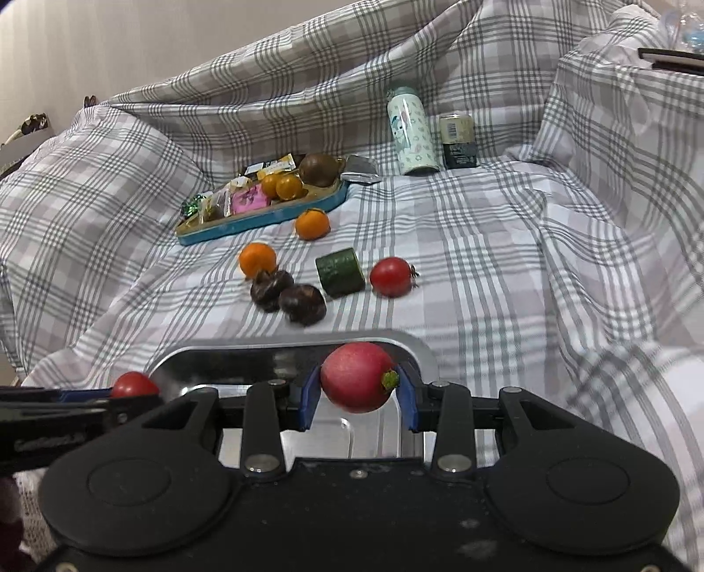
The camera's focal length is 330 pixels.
Judging by the image, how wide do you think the pink-red radish at (356, 383) is (meters)? Answer in a sentence.

The span of the pink-red radish at (356, 383) from edge to edge is 0.027 m.

